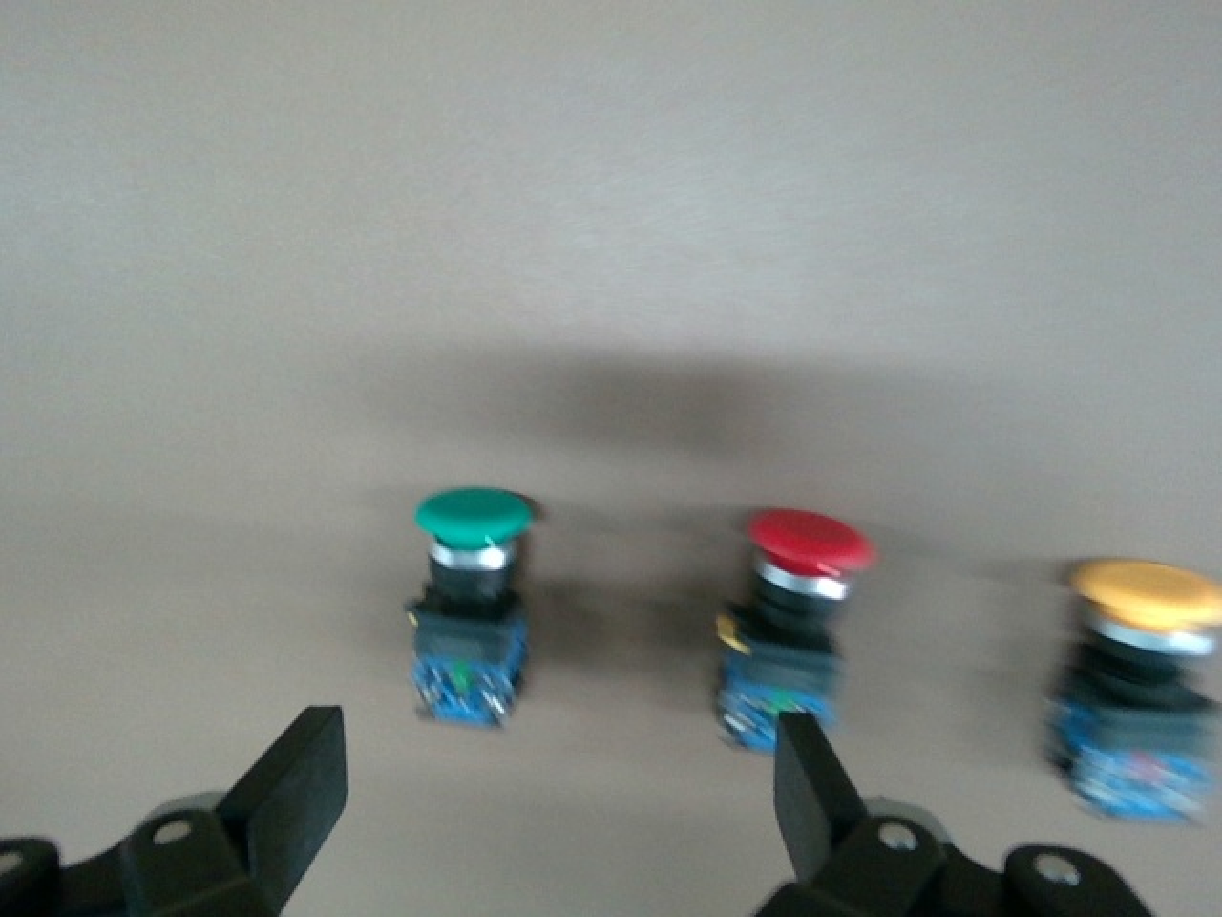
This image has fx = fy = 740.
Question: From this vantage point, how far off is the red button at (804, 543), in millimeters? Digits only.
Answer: 239

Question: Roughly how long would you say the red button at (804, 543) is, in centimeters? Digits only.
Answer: 4.0

